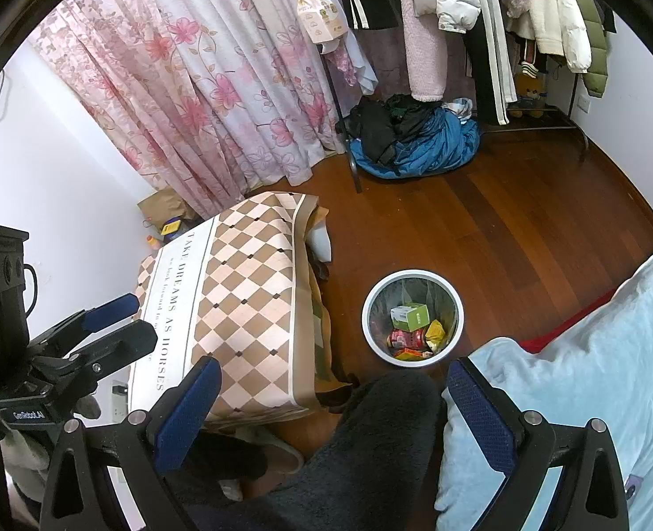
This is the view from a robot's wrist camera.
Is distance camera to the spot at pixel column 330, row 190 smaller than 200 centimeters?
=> yes
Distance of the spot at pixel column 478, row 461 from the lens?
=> around 21.8 centimeters
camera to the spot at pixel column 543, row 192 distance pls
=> around 94.4 centimeters
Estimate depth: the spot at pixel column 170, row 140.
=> around 95.2 centimeters
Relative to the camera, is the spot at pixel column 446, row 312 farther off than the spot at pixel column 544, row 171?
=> no
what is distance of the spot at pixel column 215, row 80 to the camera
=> around 92.4 centimeters
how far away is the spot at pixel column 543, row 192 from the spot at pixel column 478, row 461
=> around 125.4 centimeters
